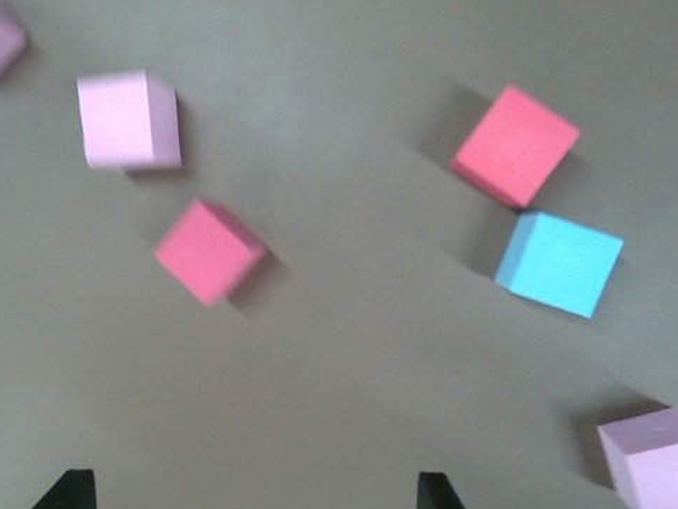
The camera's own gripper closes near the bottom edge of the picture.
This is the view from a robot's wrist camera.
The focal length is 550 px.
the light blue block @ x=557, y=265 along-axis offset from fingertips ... 23.3 centimeters
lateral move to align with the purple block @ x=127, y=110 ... left: 12.1 centimeters
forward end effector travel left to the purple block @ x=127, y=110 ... 29.0 centimeters
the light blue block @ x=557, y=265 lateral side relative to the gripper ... right
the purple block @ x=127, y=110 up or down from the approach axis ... up
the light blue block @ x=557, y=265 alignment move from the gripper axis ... right: 20.2 centimeters and up: 6.4 centimeters
